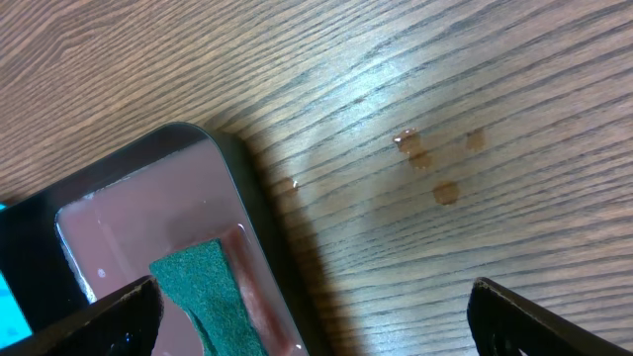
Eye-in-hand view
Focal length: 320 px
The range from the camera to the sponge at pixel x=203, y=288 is 19.1 cm.
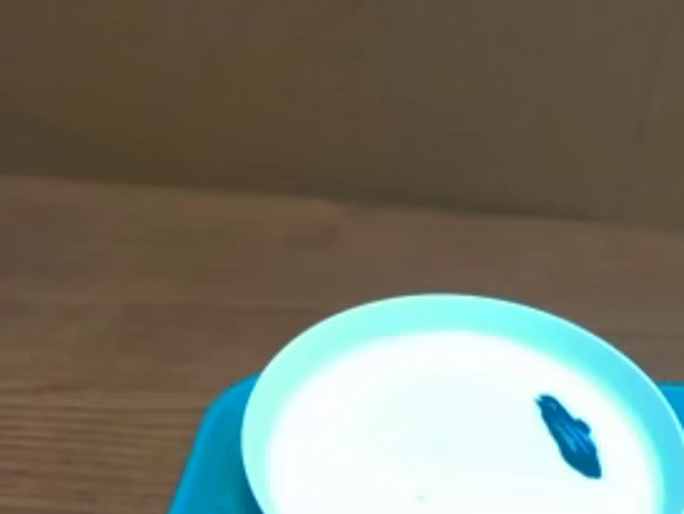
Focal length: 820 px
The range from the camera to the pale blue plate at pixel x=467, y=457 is 34.3 cm.
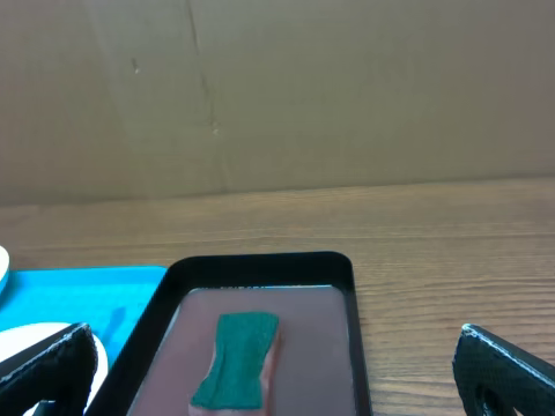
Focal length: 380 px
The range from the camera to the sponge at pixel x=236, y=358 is 29.3 cm.
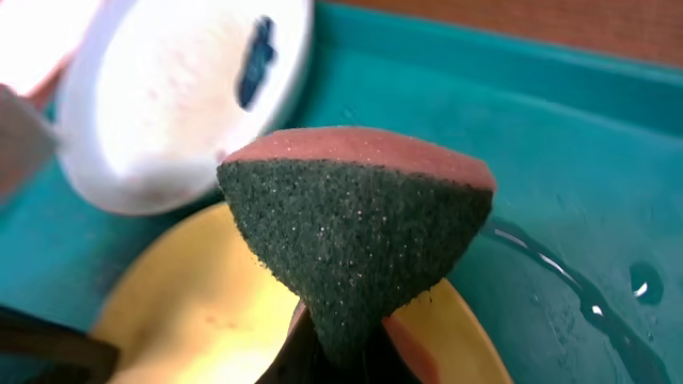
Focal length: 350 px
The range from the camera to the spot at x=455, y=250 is 6.9 cm.
